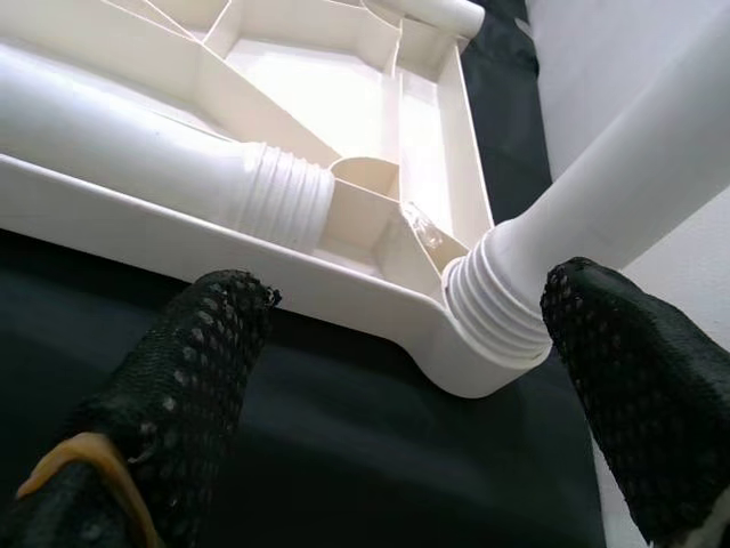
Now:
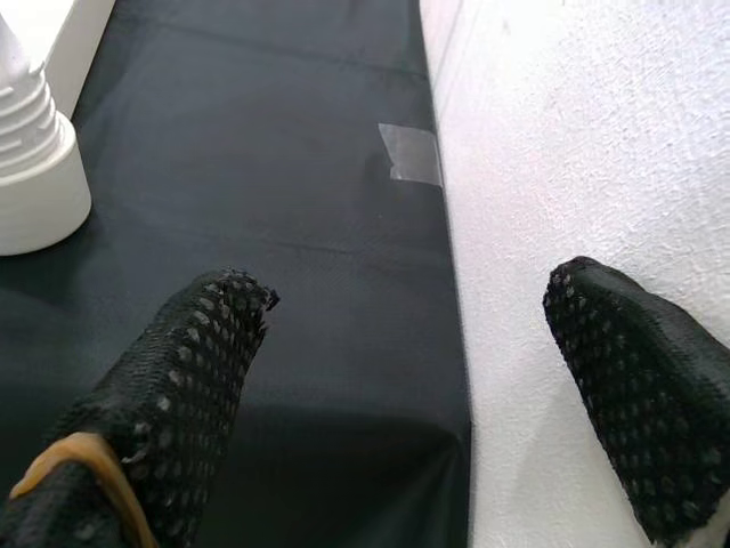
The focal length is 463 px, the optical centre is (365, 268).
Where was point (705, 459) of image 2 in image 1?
on the gripper
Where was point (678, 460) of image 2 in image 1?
on the gripper
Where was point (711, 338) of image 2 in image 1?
on the gripper
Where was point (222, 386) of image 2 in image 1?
on the gripper
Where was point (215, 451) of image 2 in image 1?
on the gripper
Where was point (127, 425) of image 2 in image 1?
on the gripper
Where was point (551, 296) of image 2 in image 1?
on the gripper
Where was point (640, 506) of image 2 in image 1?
on the gripper
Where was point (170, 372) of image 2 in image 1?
on the gripper
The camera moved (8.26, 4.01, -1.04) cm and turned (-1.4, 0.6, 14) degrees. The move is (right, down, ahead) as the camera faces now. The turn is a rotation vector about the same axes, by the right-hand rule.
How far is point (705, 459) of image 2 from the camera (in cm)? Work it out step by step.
Match in image 1: it moves with the camera, so can't triangulate
Depth: about 5.8 cm
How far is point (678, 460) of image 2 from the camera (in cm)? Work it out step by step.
Match in image 1: it moves with the camera, so can't triangulate
Depth: about 6.2 cm
